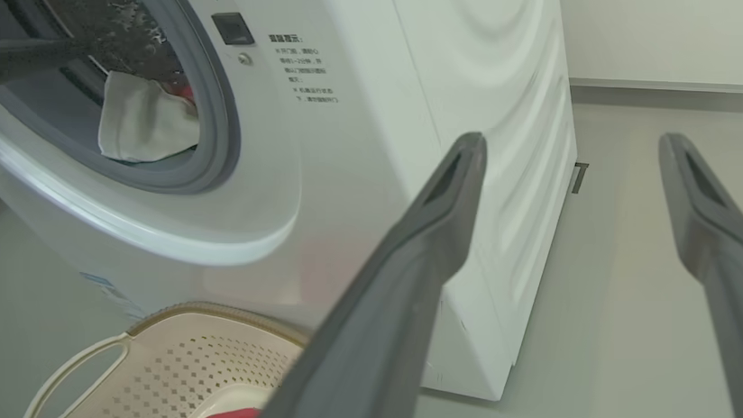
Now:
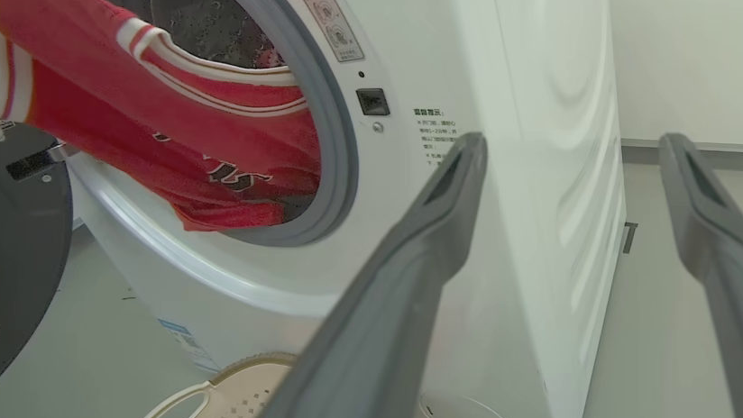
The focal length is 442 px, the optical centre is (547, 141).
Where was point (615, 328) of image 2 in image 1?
[559, 267]
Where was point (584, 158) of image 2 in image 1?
[515, 96]
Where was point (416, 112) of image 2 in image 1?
[272, 38]
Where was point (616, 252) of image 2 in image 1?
[563, 193]
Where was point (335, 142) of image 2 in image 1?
[205, 78]
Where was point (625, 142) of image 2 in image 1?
[575, 81]
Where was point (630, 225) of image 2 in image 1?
[581, 165]
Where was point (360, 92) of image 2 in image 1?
[217, 17]
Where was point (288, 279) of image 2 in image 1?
[195, 228]
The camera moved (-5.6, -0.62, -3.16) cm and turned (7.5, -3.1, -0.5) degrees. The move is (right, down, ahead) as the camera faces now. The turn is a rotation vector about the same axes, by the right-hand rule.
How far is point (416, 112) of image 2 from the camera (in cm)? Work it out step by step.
Match in image 1: (272, 38)
Lens distortion: small
Corrected for the turn = (272, 38) rotated by (-7.5, 3.1, 0.5) degrees = (310, 98)
Disparity in x = 310 - 416 = -106 px
Pixels from centre = 310 - 547 = -237 px
Depth = (focal length × move right - pixels from centre × move ahead) / disparity = (442 × (-5.6) - (-237) × (-3.16)) / (-106) = (-2475.2 - 748.92) / (-106) = -3224.12 / (-106) = 30.4 cm
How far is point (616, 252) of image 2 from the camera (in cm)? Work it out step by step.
Match in image 1: (563, 193)
Lens distortion: small
Corrected for the turn = (563, 193) rotated by (-7.5, 3.1, 0.5) degrees = (587, 253)
Disparity in x = 587 - 616 = -29 px
Pixels from centre = 587 - 547 = 40 px
Depth = (focal length × move right - pixels from centre × move ahead) / disparity = (442 × (-5.6) - 40 × (-3.16)) / (-29) = (-2475.2 - (-126.4)) / (-29) = -2348.8 / (-29) = 81.0 cm
